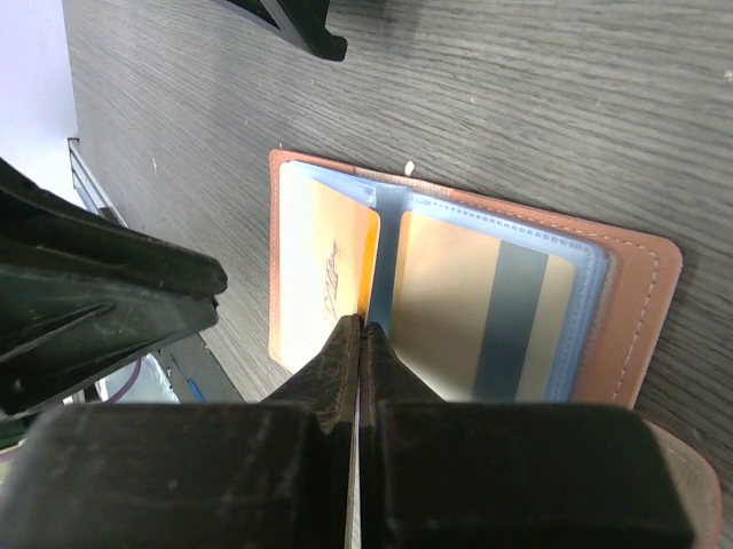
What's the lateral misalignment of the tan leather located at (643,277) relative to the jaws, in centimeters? The left/right displacement of the tan leather located at (643,277) relative to the tool tip is 6.1 centimetres right.
